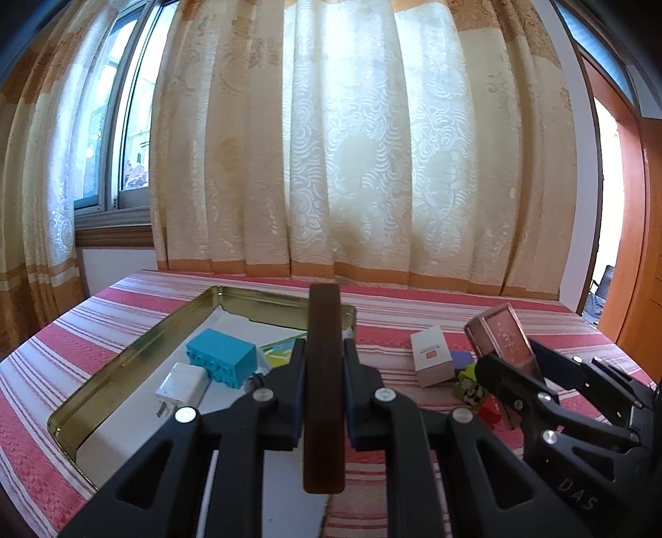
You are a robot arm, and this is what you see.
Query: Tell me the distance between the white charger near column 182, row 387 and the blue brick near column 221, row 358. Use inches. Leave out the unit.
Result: 1.8
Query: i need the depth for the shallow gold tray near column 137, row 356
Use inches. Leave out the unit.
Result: 7.3
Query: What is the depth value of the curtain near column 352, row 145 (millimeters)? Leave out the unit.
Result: 441
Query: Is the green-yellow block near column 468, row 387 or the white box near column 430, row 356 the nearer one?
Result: green-yellow block
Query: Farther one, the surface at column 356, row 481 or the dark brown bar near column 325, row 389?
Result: surface at column 356, row 481
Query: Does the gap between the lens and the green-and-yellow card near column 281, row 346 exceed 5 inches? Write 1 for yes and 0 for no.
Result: 1
